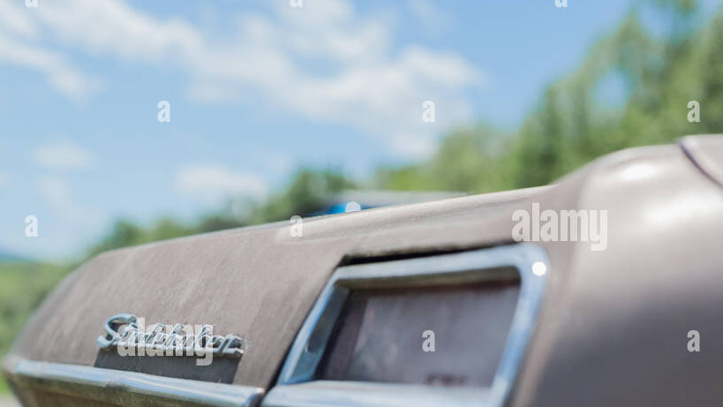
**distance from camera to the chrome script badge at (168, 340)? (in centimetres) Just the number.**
147.9

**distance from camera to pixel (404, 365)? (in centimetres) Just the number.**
115.4

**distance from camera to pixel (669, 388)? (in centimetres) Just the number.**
105.2

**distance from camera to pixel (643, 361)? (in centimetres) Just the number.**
105.2

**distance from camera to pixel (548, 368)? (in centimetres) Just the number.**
105.0

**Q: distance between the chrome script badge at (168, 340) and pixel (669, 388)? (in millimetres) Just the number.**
545

